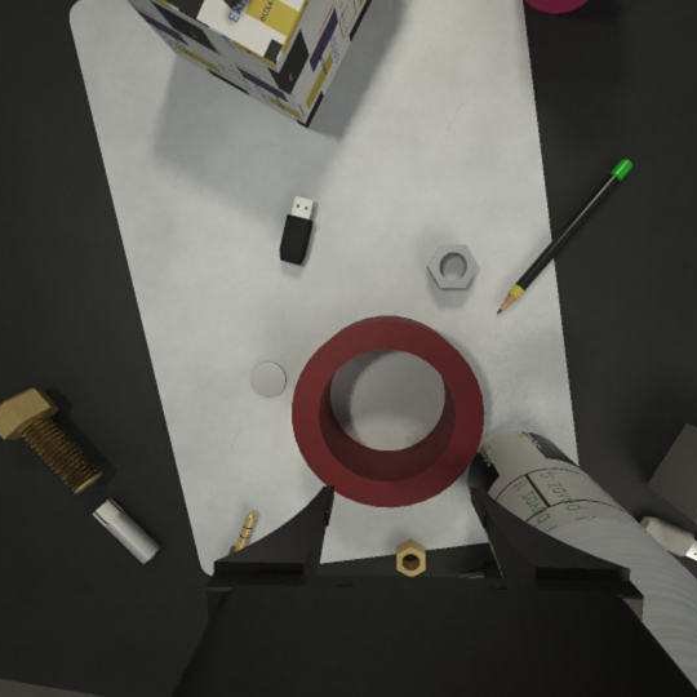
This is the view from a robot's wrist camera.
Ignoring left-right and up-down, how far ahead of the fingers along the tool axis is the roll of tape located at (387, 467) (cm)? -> 9.8
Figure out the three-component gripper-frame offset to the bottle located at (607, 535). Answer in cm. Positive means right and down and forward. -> 7.4, 1.2, -0.7
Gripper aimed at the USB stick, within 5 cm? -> nope
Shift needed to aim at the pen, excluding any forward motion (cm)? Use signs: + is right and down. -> 10.4, -11.2
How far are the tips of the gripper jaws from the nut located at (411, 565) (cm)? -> 16.5
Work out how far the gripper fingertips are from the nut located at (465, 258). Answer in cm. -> 15.2
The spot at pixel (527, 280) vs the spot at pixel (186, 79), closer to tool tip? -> spot at pixel (527, 280)
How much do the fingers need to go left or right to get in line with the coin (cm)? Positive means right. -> -8.2
